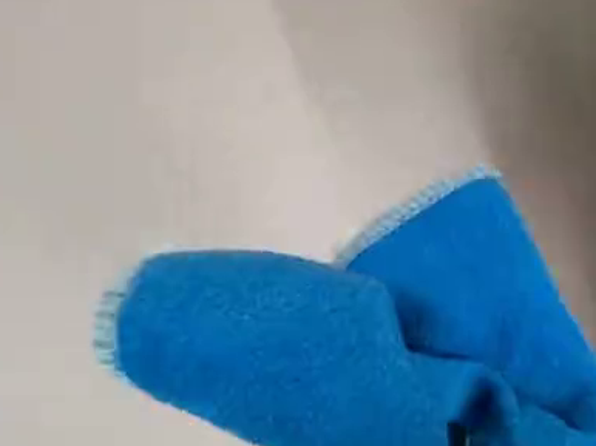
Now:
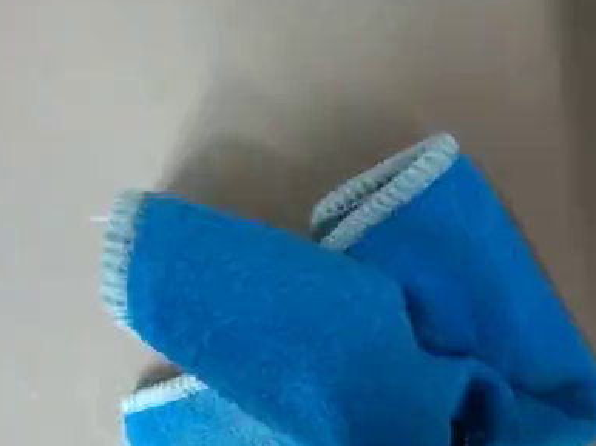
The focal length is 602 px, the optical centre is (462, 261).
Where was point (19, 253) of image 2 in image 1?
[131, 214]
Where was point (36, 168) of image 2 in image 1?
[135, 178]
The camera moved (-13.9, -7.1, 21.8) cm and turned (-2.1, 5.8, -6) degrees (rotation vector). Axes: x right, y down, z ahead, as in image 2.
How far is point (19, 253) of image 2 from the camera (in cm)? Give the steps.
Match in image 1: (131, 214)
Lens distortion: too large to triangulate
Depth ~ 16.6 cm
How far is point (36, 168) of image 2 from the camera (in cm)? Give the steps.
Match in image 1: (135, 178)
Lens distortion: too large to triangulate
Depth ~ 15.6 cm
